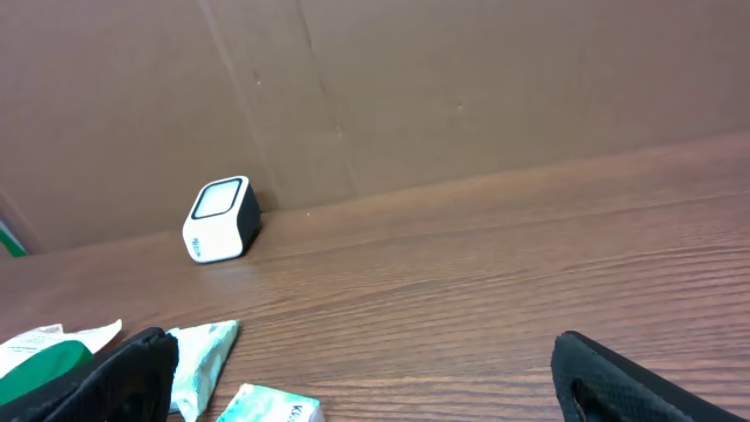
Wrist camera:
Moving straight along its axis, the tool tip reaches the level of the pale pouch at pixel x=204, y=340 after 21.5 centimetres.
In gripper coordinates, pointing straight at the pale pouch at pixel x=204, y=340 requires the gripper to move down.
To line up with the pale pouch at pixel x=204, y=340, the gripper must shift left.
